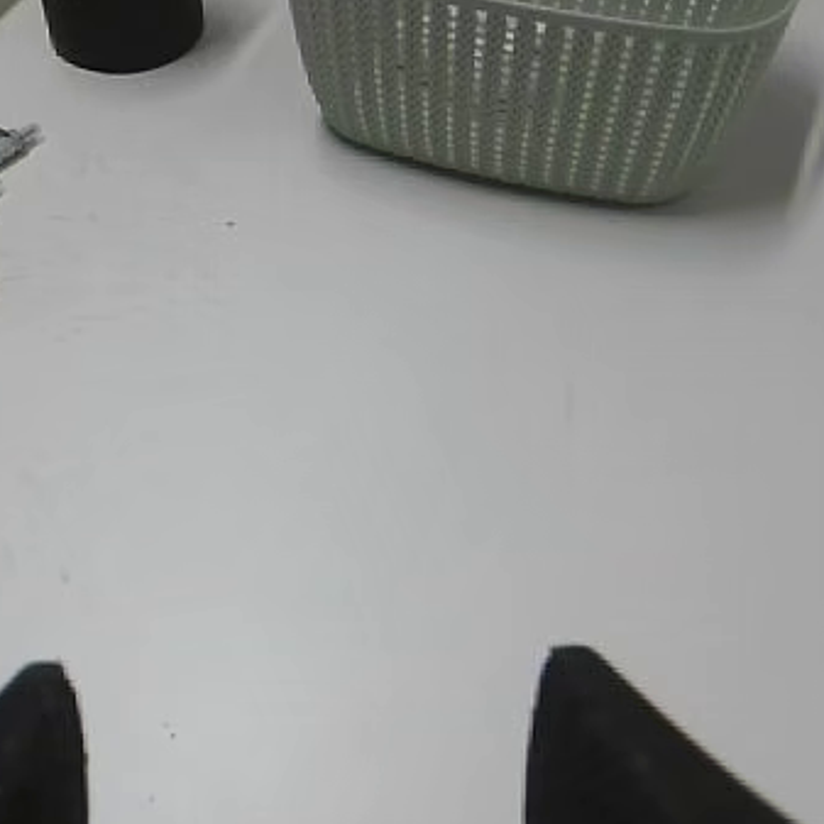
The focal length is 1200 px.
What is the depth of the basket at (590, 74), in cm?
48.8
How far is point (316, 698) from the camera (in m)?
0.378
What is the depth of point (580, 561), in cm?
40.5
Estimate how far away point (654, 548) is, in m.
0.407
